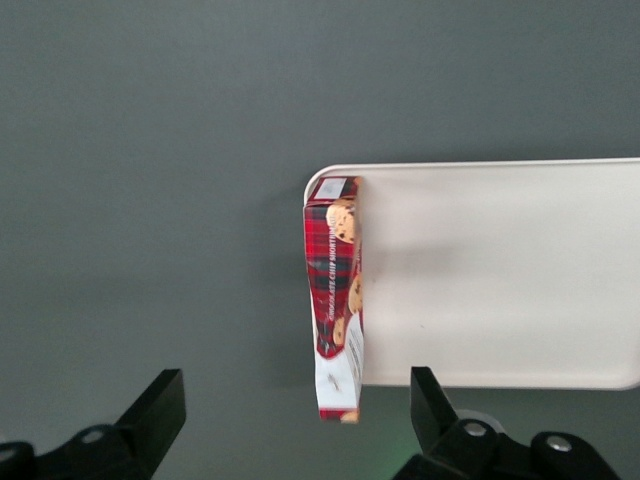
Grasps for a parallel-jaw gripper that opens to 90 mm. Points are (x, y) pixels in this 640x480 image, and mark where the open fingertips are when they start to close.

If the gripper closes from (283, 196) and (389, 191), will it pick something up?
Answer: No

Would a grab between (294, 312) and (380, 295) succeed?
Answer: Yes

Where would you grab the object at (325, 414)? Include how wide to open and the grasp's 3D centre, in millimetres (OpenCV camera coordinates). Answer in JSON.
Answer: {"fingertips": [[302, 304], [370, 305]], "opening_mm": 57, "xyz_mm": [11, 50, 325]}

